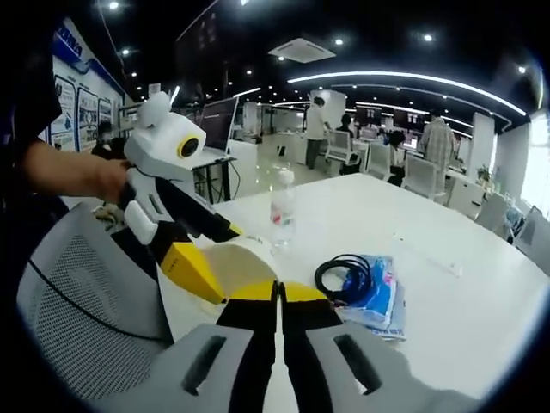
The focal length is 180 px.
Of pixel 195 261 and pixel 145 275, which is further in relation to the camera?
pixel 145 275

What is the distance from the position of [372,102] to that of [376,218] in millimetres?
5964

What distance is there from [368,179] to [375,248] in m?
0.699

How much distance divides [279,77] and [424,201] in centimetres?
566.7

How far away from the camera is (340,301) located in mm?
257

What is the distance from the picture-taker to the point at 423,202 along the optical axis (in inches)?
28.34

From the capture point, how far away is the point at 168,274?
0.096 metres

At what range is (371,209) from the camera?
63.5 cm

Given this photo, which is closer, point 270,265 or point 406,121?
point 270,265

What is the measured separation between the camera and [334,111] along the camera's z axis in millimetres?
5088

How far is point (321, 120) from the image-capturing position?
3299 millimetres

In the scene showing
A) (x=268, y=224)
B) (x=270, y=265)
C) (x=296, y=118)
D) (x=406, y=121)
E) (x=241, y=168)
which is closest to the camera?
(x=270, y=265)

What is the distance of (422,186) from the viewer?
154.3 cm

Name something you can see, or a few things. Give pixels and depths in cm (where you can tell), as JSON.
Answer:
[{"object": "clear plastic bottle", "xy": [282, 206]}, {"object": "blue packet", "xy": [383, 297], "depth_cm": 23.4}, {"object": "thin white strip", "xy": [425, 254], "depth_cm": 38.1}, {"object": "grey mesh chair", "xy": [77, 292]}, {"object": "coiled black cable", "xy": [345, 277]}]

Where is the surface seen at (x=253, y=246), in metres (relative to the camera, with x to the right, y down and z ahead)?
(-0.018, 0.032, 0.131)

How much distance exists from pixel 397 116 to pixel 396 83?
2.343 metres

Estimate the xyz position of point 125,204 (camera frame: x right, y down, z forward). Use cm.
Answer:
(-12.7, 0.1, 11.0)

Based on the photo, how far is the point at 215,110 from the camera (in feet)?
2.400
